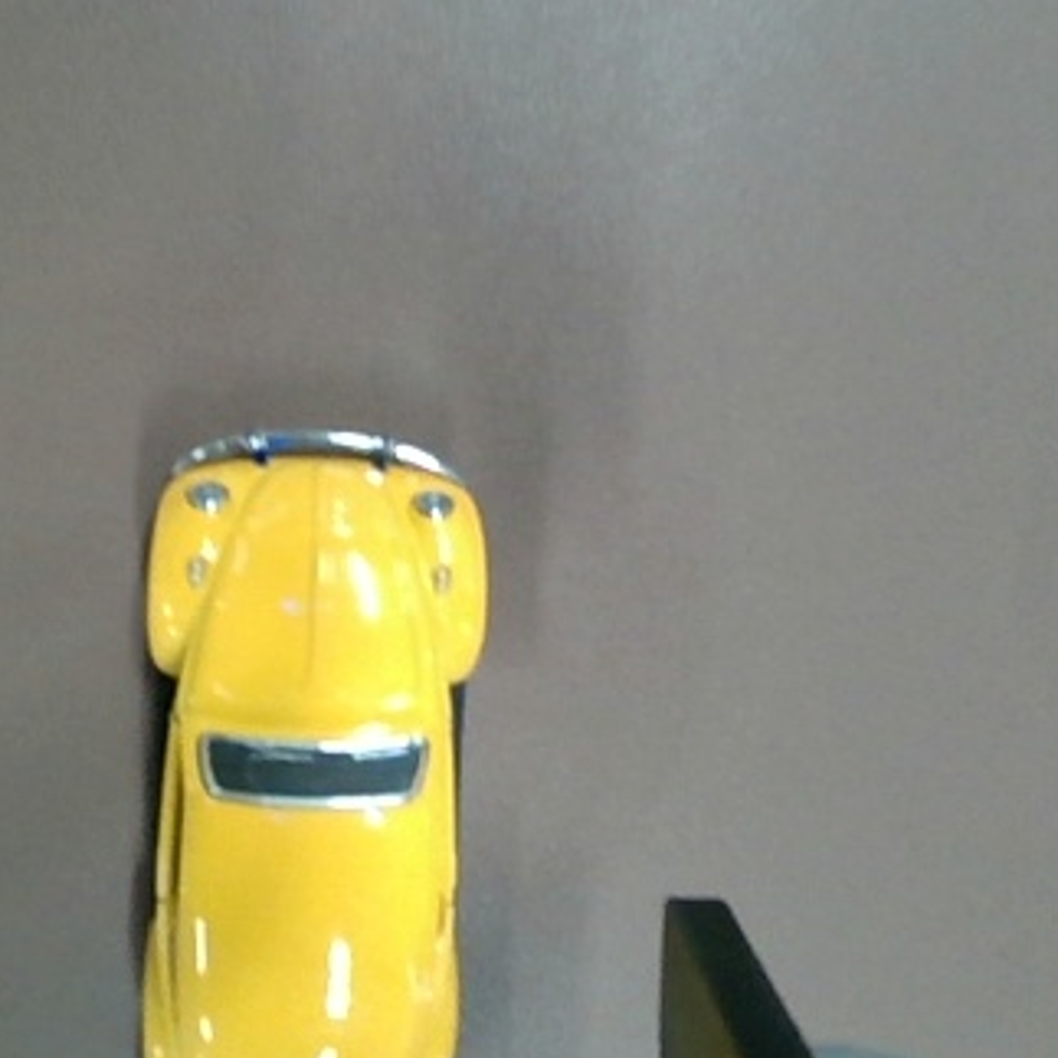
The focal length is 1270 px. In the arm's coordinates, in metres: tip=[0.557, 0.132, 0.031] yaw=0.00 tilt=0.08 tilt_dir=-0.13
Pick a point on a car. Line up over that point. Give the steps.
Car: pixel (306, 804)
Spot straight below the gripper: (304, 925)
Error right in the image ≈ 0.000 m
Error up in the image ≈ 0.016 m
Image right, in the arm's axes = (cos(yaw), sin(yaw)) = (cos(0.00), sin(0.00)) = (1.000, 0.000)
Image up, in the arm's axes = (-sin(yaw), cos(yaw)) = (0.000, 1.000)
Move = error right × image right + error up × image up = 0.000 × (1.000, 0.000) + 0.016 × (0.000, 1.000) = (0.000, 0.016) m
Goal = tip + move = (0.557, 0.132) + (0.000, 0.016) = (0.557, 0.148) m
Length of the move = √(0.000² + 0.016²) = 0.016 m
Already lined up (within 0.02 m)? 0.016 < 0.02, so yes
